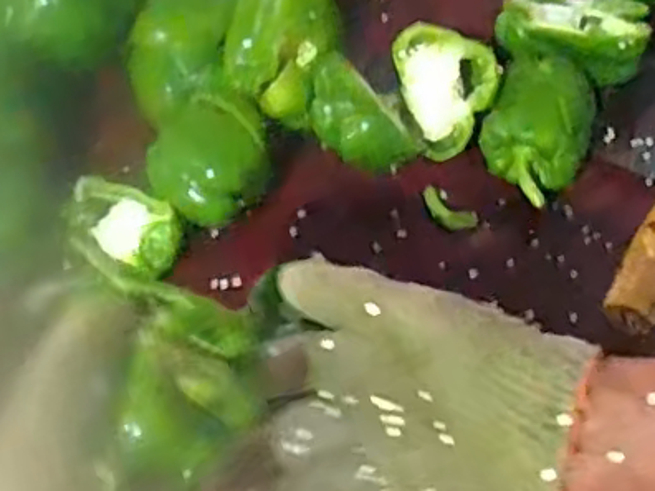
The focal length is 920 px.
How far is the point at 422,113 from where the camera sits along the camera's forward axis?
21.90 inches

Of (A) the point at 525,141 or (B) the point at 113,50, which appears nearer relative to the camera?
(A) the point at 525,141

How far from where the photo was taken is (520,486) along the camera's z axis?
1.023ft

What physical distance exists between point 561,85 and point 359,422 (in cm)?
24.6

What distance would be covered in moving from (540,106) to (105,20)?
0.26m

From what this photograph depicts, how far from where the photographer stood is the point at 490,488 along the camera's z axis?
1.061ft

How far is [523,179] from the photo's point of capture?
52.7cm

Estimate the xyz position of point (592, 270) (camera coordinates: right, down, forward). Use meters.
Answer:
(0.154, 0.014, 0.519)

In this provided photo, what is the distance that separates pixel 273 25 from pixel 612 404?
332 mm

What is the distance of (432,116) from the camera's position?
552mm

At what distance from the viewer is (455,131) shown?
54.6 cm

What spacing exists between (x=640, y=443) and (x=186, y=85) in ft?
1.21

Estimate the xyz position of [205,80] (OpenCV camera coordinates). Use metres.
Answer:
(-0.071, -0.099, 0.578)

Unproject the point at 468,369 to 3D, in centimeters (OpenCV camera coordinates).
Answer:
(5.0, 4.4, 31.8)

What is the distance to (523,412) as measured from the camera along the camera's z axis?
0.31 meters

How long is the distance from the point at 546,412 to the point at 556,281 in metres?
0.23

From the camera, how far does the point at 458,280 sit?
21.48 inches

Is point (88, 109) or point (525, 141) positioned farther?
point (88, 109)

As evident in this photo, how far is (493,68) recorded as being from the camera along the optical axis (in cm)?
52.1

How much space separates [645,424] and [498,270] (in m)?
0.24
